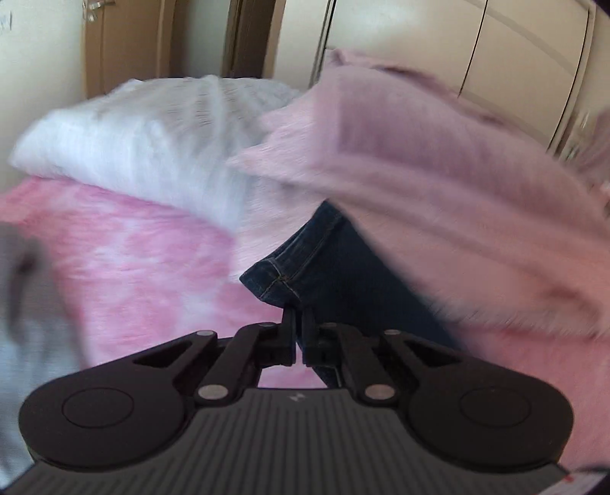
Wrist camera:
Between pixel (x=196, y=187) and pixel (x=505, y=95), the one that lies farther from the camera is pixel (x=505, y=95).
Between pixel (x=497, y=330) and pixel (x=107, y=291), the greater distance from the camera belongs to pixel (x=497, y=330).
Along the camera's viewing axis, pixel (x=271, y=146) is 0.32 m out.
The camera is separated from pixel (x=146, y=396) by 0.05 m.
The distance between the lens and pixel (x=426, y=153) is 0.29 m.
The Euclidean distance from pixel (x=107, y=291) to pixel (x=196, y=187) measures 0.20 m.
